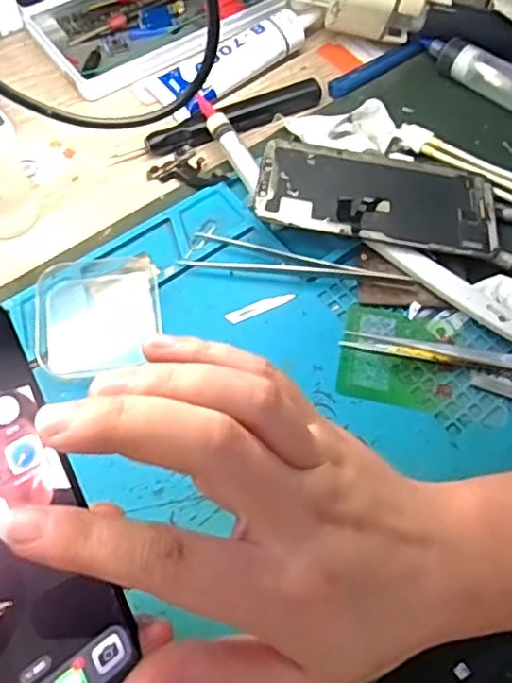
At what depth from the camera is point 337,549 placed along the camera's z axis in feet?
0.717

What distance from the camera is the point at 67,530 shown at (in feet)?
0.645

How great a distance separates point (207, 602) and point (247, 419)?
5.3 cm

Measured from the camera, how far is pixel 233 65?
0.428m

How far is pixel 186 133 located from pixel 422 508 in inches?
10.59

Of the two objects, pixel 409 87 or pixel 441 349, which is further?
pixel 409 87

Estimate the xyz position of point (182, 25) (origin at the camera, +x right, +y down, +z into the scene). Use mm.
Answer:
(-56, -242, 470)

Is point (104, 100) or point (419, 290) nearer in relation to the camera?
point (419, 290)

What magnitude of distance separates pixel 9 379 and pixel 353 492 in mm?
121

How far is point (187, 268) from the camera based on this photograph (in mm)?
365

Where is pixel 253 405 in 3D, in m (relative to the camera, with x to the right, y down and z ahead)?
(-0.001, 0.019, 0.203)

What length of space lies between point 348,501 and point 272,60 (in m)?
0.328

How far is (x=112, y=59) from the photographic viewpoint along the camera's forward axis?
1.478 ft

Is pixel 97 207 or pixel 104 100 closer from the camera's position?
pixel 97 207

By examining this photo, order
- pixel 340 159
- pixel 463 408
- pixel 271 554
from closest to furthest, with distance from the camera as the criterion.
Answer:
1. pixel 271 554
2. pixel 463 408
3. pixel 340 159

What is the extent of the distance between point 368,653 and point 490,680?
9.8 centimetres

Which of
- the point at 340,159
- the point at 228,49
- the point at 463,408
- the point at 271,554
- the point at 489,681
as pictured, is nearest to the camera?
the point at 271,554

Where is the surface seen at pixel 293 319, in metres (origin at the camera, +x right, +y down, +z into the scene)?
(0.020, -0.013, 0.356)

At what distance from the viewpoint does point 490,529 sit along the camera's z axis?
254 mm

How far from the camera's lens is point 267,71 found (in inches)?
17.50

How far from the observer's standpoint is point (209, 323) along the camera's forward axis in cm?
35.2

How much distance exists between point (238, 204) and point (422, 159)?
124 mm

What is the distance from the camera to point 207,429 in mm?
190
